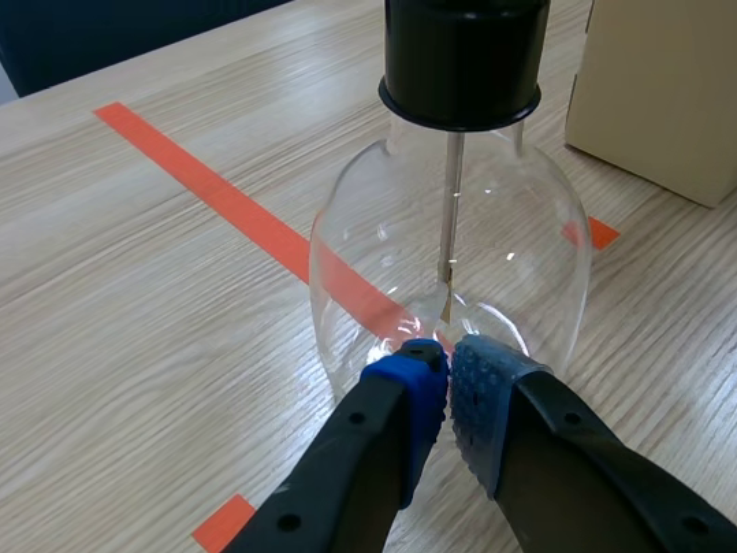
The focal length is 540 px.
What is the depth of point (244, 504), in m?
0.187
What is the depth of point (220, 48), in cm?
43.3
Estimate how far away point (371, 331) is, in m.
0.154
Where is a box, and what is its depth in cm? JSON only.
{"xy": [692, 89], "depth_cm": 25.7}
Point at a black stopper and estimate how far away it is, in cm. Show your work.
Pixel: (461, 55)
Edge pixels: (386, 65), (538, 65)
Apparent size = 538 - 386 = 152 px
Physical size ≈ 3.5 cm
Distance = focal length × physical size / apparent size = 540 × 3.5 / 152 = 12.4 cm
